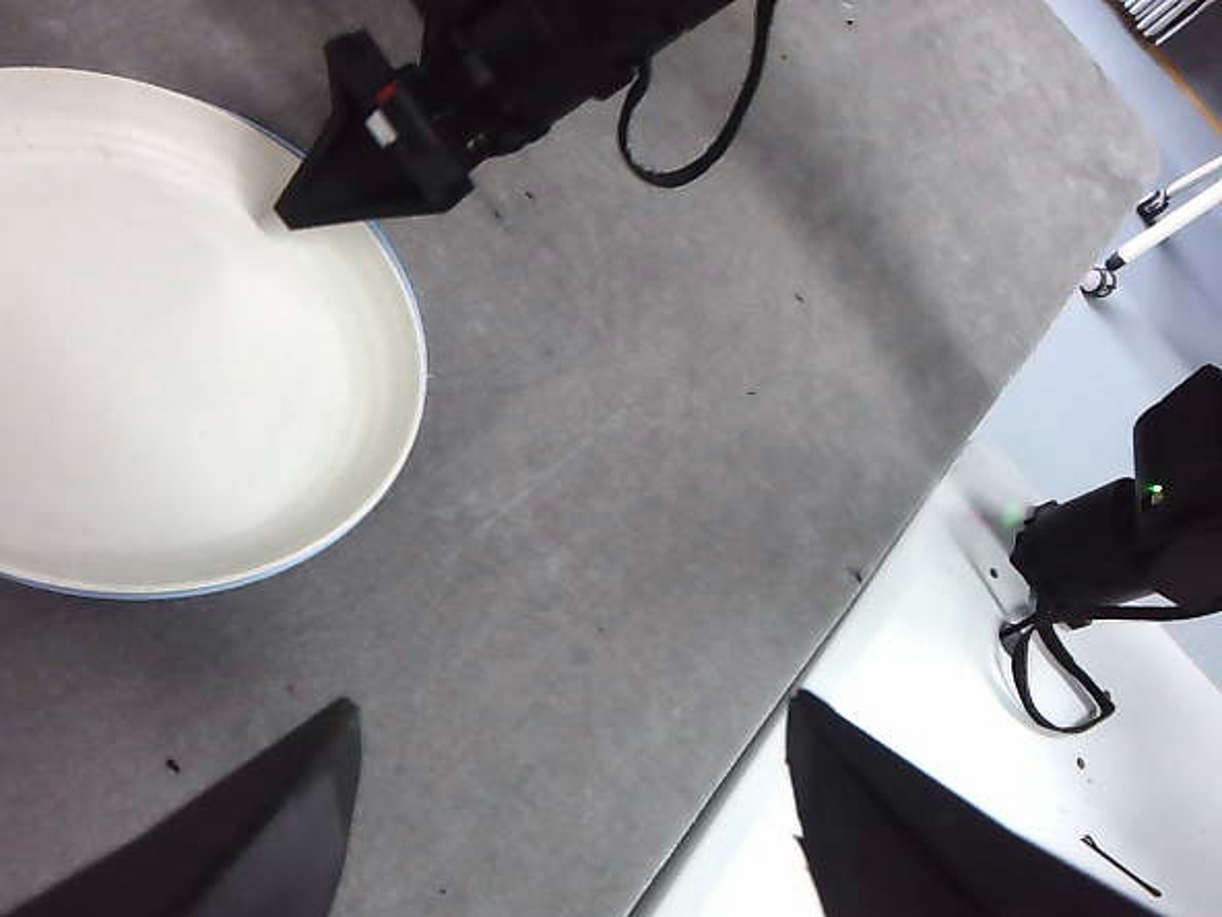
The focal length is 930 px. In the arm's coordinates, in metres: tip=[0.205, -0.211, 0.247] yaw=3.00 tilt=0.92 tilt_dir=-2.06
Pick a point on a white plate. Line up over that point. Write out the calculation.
White plate: at (131, 333)
Going straight down, the gripper lands at: (305, 886)
Offset right in the image ≈ -0.086 m
Offset up in the image ≈ 0.170 m
Image right, in the arm's axes = (cos(yaw), sin(yaw)) = (cos(3.00), sin(3.00)) = (-0.990, 0.141)
Image up, in the arm's axes = (-sin(yaw), cos(yaw)) = (-0.141, -0.990)
Move = offset right · image right + offset up · image up = -0.086 · (-0.990, 0.141) + 0.170 · (-0.141, -0.990) = (0.061, -0.180) m
Goal = tip + move = (0.205, -0.211) + (0.061, -0.180) = (0.266, -0.391) m
Length of the move = √(0.061² + (-0.180)²) = 0.190 m
Lined up before the move (within 0.02 m)? 0.190 ≥ 0.02, so no
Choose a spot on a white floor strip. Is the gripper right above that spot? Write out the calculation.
White floor strip: at (934, 684)
Going straight down, the gripper lands at: (305, 886)
Offset right in the image ≈ 0.292 m
Offset up in the image ≈ 0.102 m
Image right, in the arm's axes = (cos(yaw), sin(yaw)) = (cos(3.00), sin(3.00)) = (-0.990, 0.141)
Image up, in the arm's axes = (-sin(yaw), cos(yaw)) = (-0.141, -0.990)
Move = offset right · image right + offset up · image up = 0.292 · (-0.990, 0.141) + 0.102 · (-0.141, -0.990) = (-0.303, -0.060) m
Goal = tip + move = (0.205, -0.211) + (-0.303, -0.060) = (-0.098, -0.271) m
Length of the move = √((-0.303)² + (-0.060)²) = 0.309 m
Lined up (within 0.02 m)? 0.309 ≥ 0.02, so no
